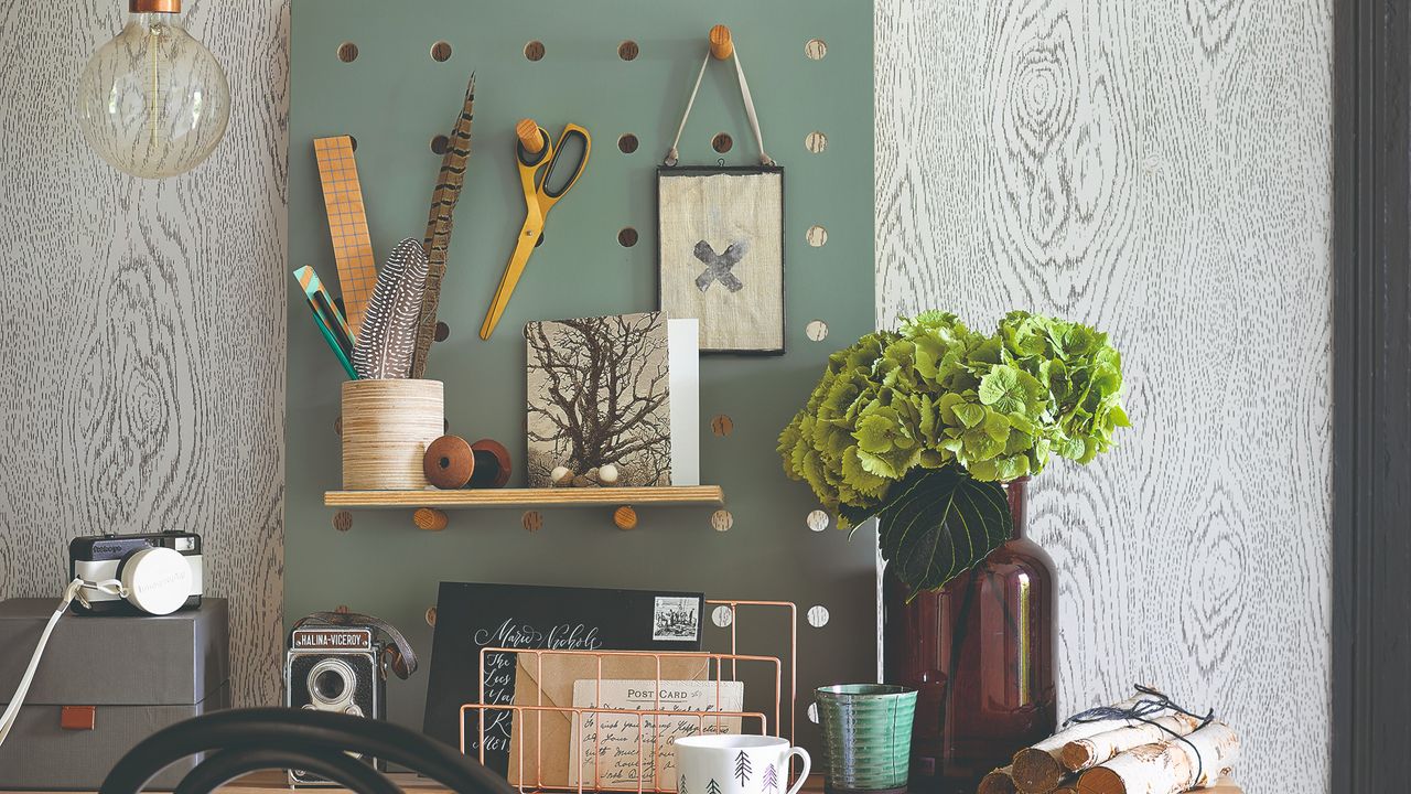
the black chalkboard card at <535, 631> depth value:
149.1 cm
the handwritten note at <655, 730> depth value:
140.3 cm
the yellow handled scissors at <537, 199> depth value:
156.5 cm
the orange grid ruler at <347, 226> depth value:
155.9 cm
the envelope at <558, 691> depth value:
144.9 cm
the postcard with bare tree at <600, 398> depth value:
152.8 cm
